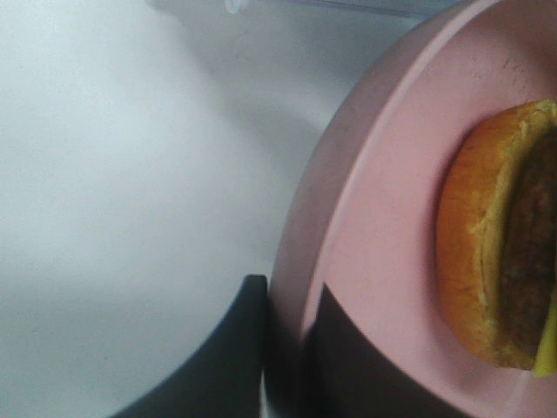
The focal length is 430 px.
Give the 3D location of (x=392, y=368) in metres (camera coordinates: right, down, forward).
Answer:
(0.020, 0.030, 0.075)

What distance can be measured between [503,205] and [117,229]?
191 millimetres

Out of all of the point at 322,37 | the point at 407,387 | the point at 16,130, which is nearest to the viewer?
the point at 407,387

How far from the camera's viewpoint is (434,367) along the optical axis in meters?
0.15

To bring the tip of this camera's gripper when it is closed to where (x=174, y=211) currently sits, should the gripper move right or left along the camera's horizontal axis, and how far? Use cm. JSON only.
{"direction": "left", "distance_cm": 6.2}

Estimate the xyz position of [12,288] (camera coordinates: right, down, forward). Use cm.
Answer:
(-13.1, 4.7, 21.6)

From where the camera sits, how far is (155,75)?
9.48 inches

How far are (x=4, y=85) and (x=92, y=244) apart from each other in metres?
0.09

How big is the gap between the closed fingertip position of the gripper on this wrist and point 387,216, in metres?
0.04

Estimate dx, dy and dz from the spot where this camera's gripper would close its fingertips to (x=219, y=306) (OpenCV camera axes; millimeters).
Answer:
(-39, 44, 166)

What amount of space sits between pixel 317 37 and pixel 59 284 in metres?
0.22

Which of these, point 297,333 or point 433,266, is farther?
point 433,266

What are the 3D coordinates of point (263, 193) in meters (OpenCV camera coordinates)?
(-0.010, 0.001, 0.293)

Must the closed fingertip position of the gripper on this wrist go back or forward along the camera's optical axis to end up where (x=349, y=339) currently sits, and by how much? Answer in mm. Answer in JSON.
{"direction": "back", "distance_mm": 36}

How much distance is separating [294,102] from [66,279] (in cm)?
17.5

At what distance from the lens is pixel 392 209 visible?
13.8 cm

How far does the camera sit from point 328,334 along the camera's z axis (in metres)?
0.09

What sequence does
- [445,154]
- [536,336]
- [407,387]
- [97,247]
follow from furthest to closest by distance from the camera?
[97,247]
[445,154]
[536,336]
[407,387]

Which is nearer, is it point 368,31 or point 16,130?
point 16,130

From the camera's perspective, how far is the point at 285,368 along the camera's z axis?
0.284 feet

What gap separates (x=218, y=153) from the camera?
0.883ft

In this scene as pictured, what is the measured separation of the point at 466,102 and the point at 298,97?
16.5 centimetres

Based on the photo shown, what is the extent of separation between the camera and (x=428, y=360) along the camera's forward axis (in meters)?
0.15

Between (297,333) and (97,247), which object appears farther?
(97,247)

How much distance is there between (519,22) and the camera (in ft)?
0.44

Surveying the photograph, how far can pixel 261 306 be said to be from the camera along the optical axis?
0.10m

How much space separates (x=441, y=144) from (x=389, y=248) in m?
0.04
